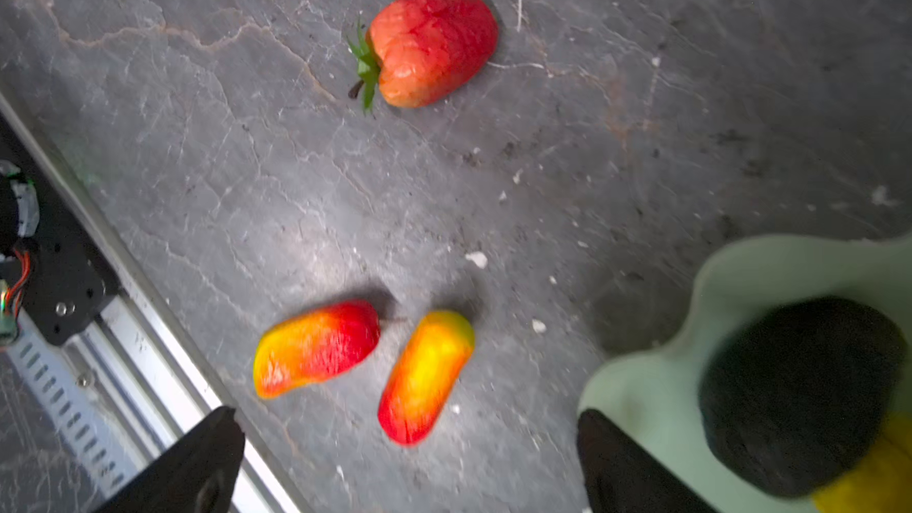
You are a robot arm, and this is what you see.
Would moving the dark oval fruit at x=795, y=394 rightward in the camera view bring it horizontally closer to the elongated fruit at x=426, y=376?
no

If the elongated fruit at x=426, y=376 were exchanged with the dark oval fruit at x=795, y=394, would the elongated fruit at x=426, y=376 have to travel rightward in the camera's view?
yes

